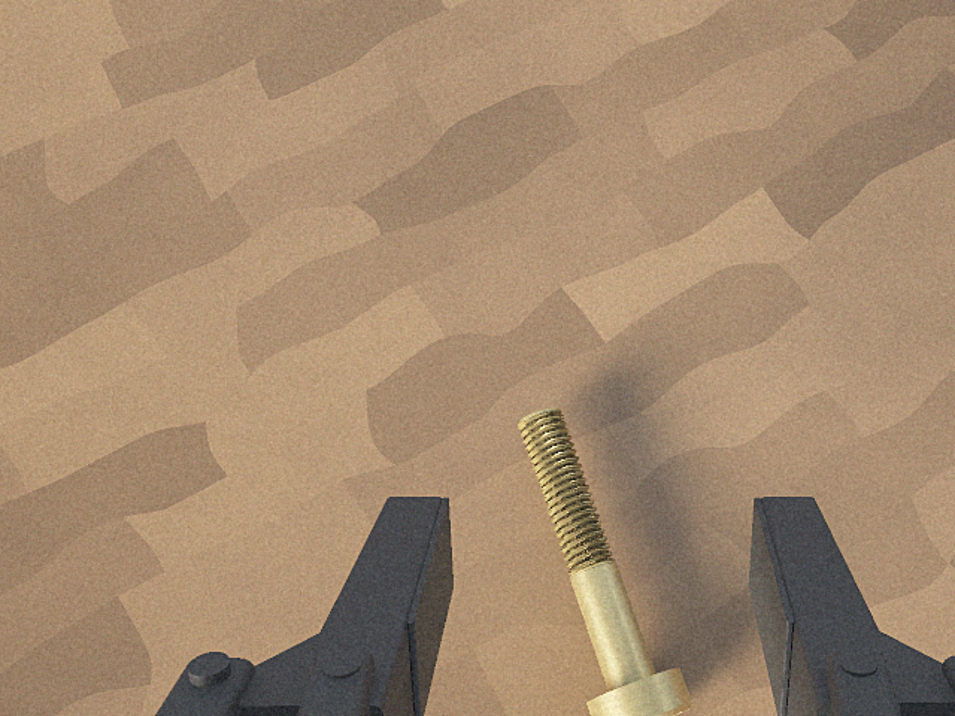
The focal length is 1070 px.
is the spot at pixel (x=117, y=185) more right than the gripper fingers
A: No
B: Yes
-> A
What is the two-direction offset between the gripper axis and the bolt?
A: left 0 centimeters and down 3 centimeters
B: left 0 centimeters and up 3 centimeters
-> A
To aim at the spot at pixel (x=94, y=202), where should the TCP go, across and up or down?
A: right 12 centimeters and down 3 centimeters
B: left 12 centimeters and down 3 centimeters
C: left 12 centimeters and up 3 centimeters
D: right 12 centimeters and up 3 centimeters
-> C
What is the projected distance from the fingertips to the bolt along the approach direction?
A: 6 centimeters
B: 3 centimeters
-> B
